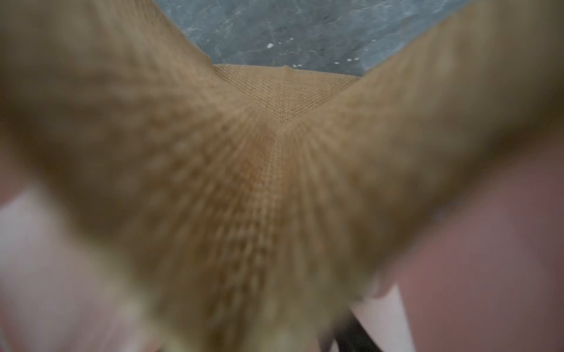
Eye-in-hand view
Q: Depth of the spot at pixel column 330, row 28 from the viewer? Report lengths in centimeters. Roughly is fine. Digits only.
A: 22
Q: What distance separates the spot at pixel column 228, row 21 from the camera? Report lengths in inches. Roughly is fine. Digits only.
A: 9
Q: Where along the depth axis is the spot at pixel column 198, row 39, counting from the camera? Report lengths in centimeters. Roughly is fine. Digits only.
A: 25
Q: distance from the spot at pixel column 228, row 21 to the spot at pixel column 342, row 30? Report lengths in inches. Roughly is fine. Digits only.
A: 5
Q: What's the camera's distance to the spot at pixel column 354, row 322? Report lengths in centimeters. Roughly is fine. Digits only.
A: 7
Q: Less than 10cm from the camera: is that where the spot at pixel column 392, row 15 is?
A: No
